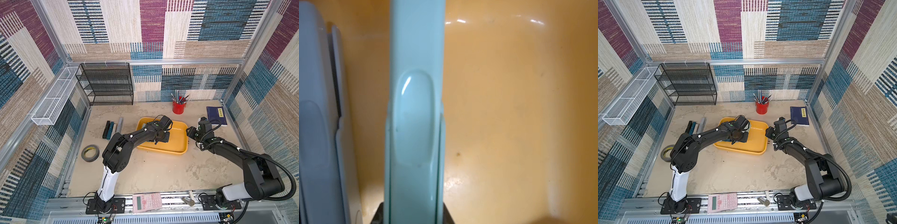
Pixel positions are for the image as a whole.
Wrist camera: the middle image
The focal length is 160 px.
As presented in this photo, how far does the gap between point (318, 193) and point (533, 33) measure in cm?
19.0

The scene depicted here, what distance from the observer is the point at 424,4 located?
6.2 centimetres

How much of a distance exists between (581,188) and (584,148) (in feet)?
0.106

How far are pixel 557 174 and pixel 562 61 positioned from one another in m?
0.092

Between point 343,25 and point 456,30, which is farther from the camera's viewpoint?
point 456,30

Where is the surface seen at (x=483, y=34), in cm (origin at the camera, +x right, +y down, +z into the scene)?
(2.6, -5.7, 13.8)

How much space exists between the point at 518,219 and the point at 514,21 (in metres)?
0.160

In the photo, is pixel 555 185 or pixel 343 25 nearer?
pixel 343 25

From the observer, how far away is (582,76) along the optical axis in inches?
5.94

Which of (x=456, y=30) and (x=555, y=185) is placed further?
(x=555, y=185)

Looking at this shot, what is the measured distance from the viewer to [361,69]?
11.1 centimetres

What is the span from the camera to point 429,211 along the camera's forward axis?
0.066m

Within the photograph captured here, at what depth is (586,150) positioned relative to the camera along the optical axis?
0.153 meters

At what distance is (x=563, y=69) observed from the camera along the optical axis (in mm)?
158

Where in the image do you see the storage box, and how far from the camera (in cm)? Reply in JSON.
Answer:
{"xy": [536, 128], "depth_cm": 15.6}

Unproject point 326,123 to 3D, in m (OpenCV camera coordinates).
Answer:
(-0.066, 0.005, 0.073)

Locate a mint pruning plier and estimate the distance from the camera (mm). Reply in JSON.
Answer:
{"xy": [417, 104], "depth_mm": 63}

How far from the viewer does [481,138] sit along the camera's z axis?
0.459 feet

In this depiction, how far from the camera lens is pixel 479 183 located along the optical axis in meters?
0.141
